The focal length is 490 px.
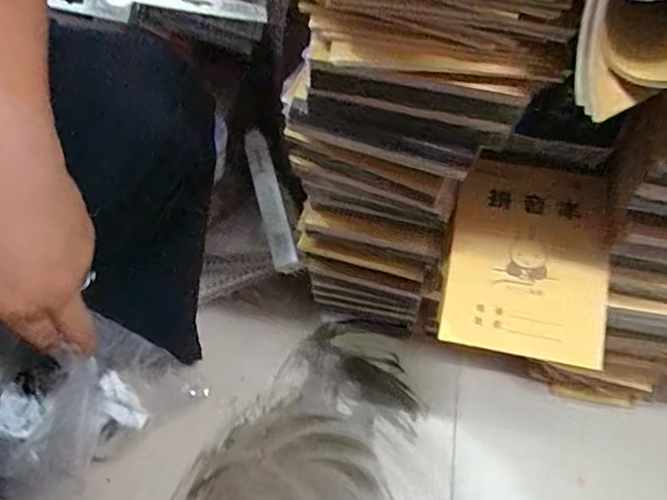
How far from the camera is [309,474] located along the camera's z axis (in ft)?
1.839

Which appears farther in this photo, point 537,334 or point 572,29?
point 537,334

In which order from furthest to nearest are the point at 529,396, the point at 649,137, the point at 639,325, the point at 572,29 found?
the point at 529,396, the point at 639,325, the point at 649,137, the point at 572,29

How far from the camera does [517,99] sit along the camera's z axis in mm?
289

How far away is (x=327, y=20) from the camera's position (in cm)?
28.9

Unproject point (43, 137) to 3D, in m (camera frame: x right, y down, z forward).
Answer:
(-0.161, -0.062, 0.274)

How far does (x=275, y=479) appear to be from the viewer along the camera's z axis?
0.556 metres

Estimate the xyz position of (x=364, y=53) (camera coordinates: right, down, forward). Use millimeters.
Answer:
(18, -114, 286)

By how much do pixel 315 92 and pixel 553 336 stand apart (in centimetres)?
27.3

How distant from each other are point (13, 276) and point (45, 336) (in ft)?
0.183

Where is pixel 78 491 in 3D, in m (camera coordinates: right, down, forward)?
(-0.272, 0.259, 0.528)

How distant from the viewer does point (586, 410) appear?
607 millimetres

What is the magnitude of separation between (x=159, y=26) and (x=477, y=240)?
37.6cm

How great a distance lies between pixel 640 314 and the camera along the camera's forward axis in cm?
45.7

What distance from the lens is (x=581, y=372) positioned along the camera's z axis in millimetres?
583

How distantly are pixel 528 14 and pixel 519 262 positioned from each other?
21.5 centimetres

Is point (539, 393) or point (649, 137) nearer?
point (649, 137)

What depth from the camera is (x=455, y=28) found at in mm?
274

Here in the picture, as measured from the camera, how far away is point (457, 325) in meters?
0.409

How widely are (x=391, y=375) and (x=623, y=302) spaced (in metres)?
0.284

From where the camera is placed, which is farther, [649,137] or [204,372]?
[204,372]

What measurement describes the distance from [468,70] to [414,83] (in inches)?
1.24

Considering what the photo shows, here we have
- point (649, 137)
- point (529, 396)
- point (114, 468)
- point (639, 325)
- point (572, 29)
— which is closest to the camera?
point (572, 29)
